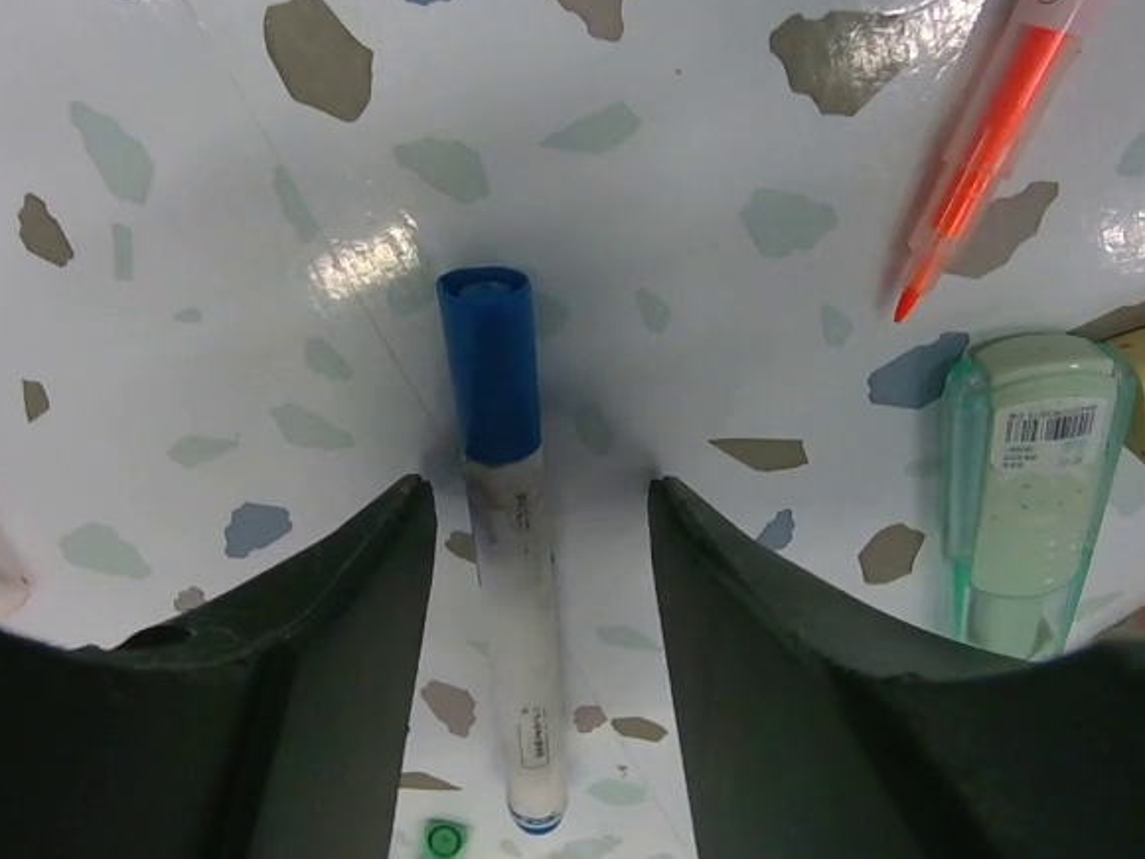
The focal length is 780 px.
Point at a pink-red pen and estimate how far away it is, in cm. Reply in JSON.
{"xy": [993, 129], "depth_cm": 11.1}
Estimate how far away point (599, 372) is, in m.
0.141
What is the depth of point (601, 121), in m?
0.120
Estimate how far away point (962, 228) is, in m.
0.119
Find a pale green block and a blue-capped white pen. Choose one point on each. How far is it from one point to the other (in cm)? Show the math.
Pale green block: pixel (1033, 484), depth: about 13.2 cm
Blue-capped white pen: pixel (496, 484), depth: about 13.8 cm
Gap across the image: about 9.2 cm
Depth gap = 13.8 - 13.2 = 0.6 cm
Distance = sqrt(gap across the image^2 + depth gap^2) = sqrt(9.2^2 + 0.6^2) = 9.2 cm
